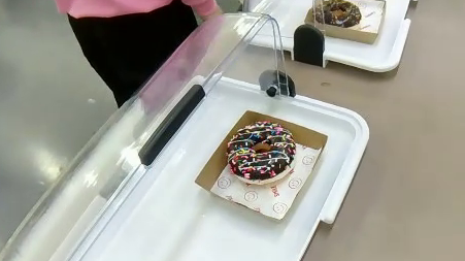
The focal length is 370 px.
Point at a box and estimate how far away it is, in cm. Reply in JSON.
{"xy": [270, 200], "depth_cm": 47.0}
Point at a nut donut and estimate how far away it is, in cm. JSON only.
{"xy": [261, 149], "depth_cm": 48.8}
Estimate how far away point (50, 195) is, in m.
0.323
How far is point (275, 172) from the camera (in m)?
0.475
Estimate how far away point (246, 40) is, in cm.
39.9
